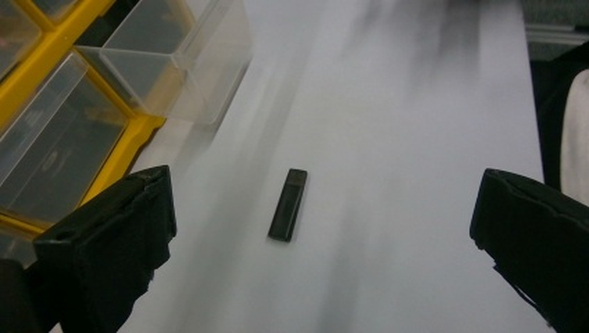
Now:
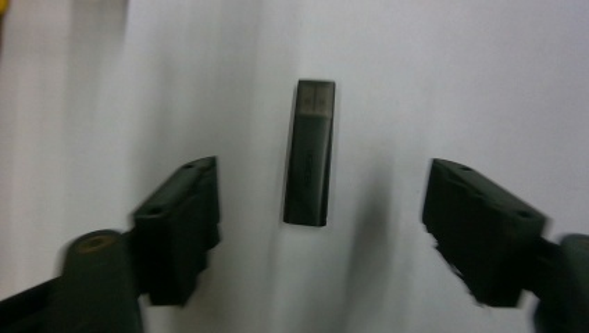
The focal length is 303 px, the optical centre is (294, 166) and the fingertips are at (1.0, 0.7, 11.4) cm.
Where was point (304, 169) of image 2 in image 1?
[284, 208]
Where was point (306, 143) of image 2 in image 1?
[287, 196]
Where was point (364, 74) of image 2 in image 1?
[323, 170]
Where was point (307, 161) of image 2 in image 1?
[286, 205]
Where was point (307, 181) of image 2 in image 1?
[284, 213]
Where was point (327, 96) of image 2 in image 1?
[302, 177]
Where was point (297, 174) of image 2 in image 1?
[280, 210]
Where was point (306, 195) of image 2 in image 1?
[282, 221]
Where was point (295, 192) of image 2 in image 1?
[277, 219]
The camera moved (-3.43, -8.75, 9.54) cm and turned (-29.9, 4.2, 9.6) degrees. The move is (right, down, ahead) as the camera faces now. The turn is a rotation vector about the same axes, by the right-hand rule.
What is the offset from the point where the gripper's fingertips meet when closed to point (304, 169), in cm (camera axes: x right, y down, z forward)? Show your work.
Same point in image 1: (284, 208)
Lens distortion: small
With the camera's turn undone = (284, 208) rotated by (29.9, -4.2, -9.6) degrees = (253, 47)
Parallax in y = 47 - 169 = -122 px
Pixels from centre = 47 - 166 = -119 px
Depth = (focal length × move down - pixels from centre × move ahead) / parallax = (303 × (-8.75) - (-119) × 9.54) / (-122) = (-2651.25 - (-1135.26)) / (-122) = -1515.99 / (-122) = 12.4 cm
Right of the camera = (x - centre x) × depth / focal length = (304 - 294) × 12.4 / 303 = 0.4 cm
Down from the camera = (y - centre y) × depth / focal length = (169 - 166) × 12.4 / 303 = 0.1 cm
From the fingertips = (right, down, depth) - fingertips = (0.4, 0.1, 12.4) - (1.0, 0.7, 11.4) = (-0.6, -0.6, 1.0) cm
Would the fingertips close on that exact spot? maybe
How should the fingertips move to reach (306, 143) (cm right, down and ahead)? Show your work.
Same point in image 1: (287, 196)
Lens distortion: small
With the camera's turn undone = (287, 196) rotated by (29.9, -4.2, -9.6) degrees = (254, 33)
Parallax in y = 33 - 143 = -110 px
Pixels from centre = 33 - 166 = -133 px
Depth = (focal length × move down - pixels from centre × move ahead) / parallax = (303 × (-8.75) - (-133) × 9.54) / (-110) = (-2651.25 - (-1268.82)) / (-110) = -1382.43 / (-110) = 12.6 cm
Right of the camera = (x - centre x) × depth / focal length = (306 - 294) × 12.6 / 303 = 0.5 cm
Down from the camera = (y - centre y) × depth / focal length = (143 - 166) × 12.6 / 303 = -1.0 cm
From the fingertips = (right, down, depth) - fingertips = (0.5, -1.0, 12.6) - (1.0, 0.7, 11.4) = (-0.5, -1.7, 1.2) cm
Would the fingertips close on that exact spot? no
